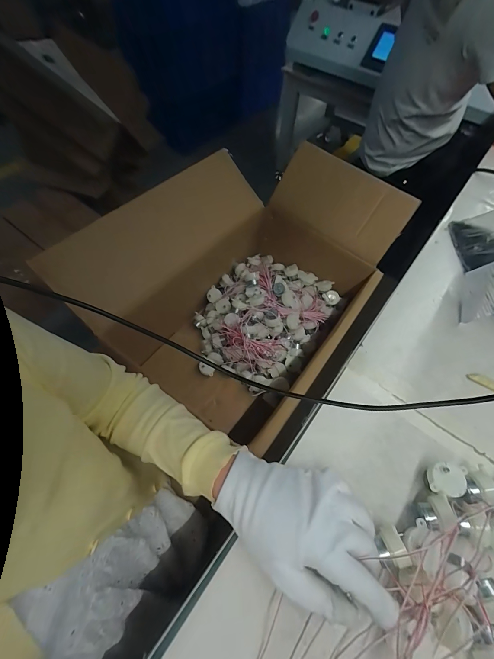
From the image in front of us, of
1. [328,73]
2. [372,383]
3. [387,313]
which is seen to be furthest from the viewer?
[328,73]

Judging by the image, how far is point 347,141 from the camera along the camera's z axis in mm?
1924

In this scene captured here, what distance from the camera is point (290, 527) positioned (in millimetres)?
245

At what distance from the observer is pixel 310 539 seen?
239mm

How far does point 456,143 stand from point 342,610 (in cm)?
112.8

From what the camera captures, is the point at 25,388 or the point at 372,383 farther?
the point at 372,383

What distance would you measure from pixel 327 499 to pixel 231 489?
8.7cm

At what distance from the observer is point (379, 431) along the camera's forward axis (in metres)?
0.337

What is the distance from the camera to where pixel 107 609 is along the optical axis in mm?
296

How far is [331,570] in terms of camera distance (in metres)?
0.233

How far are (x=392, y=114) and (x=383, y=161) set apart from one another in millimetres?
135

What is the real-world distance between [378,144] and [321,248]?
1.612 feet

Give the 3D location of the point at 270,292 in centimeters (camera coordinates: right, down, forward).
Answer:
(5.0, -8.1, 62.8)

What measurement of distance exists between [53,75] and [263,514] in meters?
1.301

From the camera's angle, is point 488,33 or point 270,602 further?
point 488,33

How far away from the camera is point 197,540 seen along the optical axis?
0.414 meters

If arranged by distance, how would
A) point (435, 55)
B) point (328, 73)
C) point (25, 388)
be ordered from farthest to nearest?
point (328, 73) > point (435, 55) > point (25, 388)

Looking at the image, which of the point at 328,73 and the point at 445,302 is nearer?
the point at 445,302

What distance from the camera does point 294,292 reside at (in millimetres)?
635

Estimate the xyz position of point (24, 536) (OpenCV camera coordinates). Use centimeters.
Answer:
(-15.8, 14.7, 20.8)

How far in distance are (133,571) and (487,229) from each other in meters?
0.698

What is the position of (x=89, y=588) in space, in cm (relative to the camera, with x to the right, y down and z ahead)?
(-14.9, 24.6, 27.7)

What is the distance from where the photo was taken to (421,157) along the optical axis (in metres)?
0.852
